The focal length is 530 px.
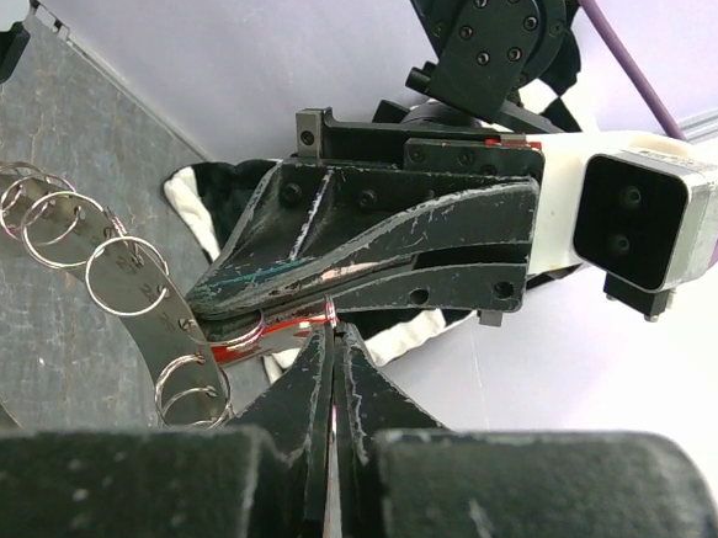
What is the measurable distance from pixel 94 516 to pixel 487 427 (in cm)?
85.4

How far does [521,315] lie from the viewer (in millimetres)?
886

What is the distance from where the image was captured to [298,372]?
0.106 m

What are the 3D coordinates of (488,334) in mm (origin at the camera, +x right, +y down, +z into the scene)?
(215, 109, 898)

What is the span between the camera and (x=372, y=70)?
30.12 inches

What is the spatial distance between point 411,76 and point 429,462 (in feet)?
0.792

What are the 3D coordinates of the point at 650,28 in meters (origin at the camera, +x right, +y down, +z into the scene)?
(0.400, -0.329, 0.743)

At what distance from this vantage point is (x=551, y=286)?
0.888m

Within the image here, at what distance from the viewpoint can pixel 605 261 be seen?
20.2cm

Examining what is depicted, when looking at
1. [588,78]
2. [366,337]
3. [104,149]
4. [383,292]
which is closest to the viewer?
[383,292]

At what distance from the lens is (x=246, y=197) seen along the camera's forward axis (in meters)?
0.741

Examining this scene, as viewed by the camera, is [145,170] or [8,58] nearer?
[8,58]

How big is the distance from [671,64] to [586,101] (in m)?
0.169

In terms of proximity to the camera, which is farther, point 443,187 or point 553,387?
point 553,387

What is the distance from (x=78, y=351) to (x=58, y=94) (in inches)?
11.29

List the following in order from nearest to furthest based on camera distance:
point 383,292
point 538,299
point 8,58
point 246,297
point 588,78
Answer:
point 246,297 < point 383,292 < point 8,58 < point 588,78 < point 538,299

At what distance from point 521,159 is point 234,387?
1.862 ft

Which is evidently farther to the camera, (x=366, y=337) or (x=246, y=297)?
(x=366, y=337)

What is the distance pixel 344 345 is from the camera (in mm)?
124

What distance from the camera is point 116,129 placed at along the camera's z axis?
632 millimetres

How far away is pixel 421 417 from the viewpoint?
0.084 m

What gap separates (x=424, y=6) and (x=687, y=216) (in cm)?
14.0

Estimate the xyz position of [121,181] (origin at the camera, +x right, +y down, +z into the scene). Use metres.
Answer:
(-0.278, -0.102, 0.612)
